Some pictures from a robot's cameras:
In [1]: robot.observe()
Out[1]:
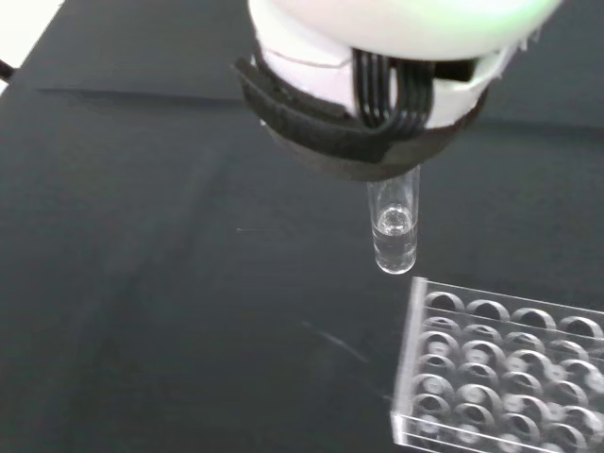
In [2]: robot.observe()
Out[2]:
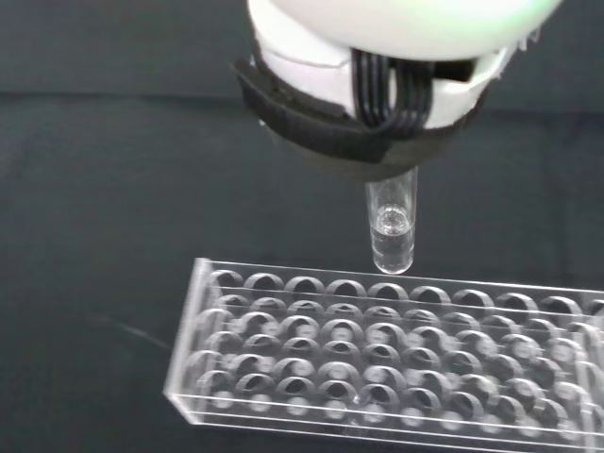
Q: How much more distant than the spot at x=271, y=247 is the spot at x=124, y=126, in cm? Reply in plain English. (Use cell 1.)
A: Subtracting the depth of the spot at x=271, y=247 from that of the spot at x=124, y=126 gives 9.5 cm.
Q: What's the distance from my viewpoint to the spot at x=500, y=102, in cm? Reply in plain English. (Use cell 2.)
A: The spot at x=500, y=102 is at a depth of 49.9 cm.
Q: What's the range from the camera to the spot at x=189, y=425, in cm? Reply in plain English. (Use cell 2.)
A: The spot at x=189, y=425 sits 37.1 cm from the camera.
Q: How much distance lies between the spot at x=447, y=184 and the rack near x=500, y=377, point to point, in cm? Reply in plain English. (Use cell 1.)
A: The 3D distance between the spot at x=447, y=184 and the rack near x=500, y=377 comes to 15.8 cm.
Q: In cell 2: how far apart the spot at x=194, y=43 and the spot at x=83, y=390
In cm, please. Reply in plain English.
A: A straight line from the spot at x=194, y=43 to the spot at x=83, y=390 would be 32.0 cm long.
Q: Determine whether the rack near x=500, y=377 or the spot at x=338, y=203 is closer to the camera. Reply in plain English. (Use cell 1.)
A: Of the two, the rack near x=500, y=377 and the spot at x=338, y=203, the one nearest the camera is the rack near x=500, y=377.
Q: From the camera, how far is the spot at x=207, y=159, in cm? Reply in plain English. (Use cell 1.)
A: The distance from the camera to the spot at x=207, y=159 is 51.4 cm.
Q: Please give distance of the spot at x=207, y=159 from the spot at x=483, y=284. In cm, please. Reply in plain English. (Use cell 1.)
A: The Euclidean distance from the spot at x=207, y=159 to the spot at x=483, y=284 measures 25.8 cm.
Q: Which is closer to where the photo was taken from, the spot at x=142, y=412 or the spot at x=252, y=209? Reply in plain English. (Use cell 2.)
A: Of the spot at x=142, y=412 and the spot at x=252, y=209, the lower depth value goes to the spot at x=142, y=412.
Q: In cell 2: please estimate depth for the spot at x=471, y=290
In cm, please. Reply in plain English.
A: The spot at x=471, y=290 lies at roughly 40.6 cm from the camera.
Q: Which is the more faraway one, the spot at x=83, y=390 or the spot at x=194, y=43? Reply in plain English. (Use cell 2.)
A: Given the spot at x=83, y=390 and the spot at x=194, y=43, the farther one from the lens is the spot at x=194, y=43.
